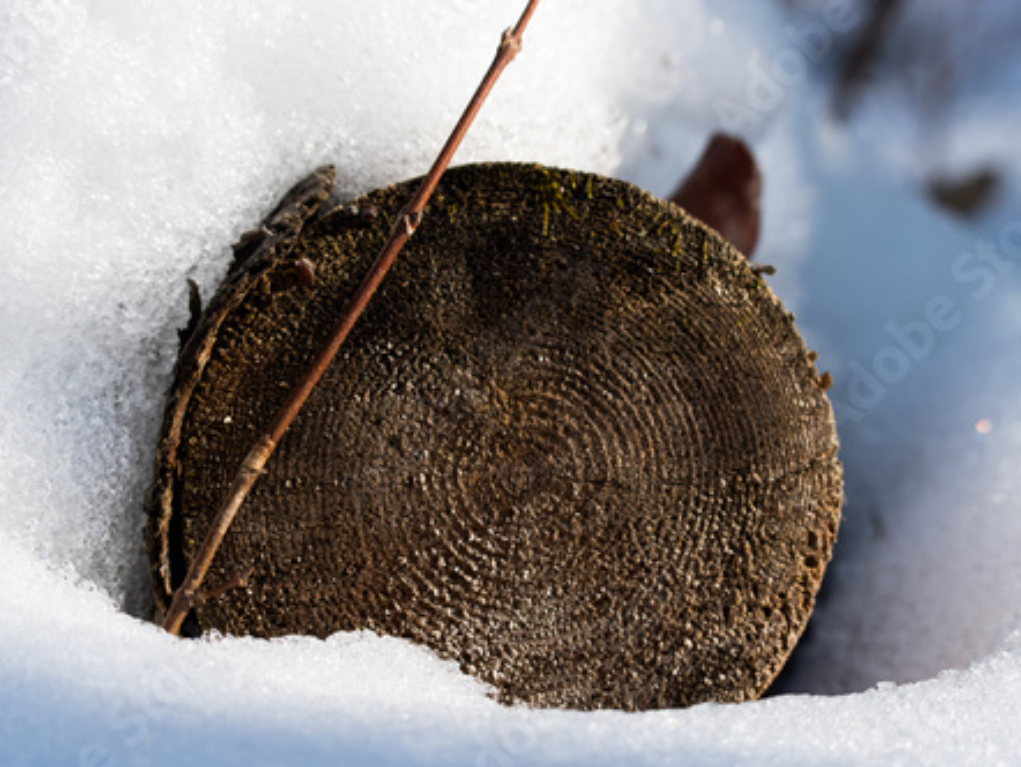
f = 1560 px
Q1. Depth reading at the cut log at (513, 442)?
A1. 0.291 m

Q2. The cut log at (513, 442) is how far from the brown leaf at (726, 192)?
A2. 0.111 m

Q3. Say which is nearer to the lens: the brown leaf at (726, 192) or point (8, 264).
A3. Point (8, 264)

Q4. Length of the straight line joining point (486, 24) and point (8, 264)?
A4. 0.110 m

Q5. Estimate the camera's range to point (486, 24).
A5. 0.327 m

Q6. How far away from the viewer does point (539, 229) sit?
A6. 0.295 m

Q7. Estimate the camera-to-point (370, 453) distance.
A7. 0.289 m

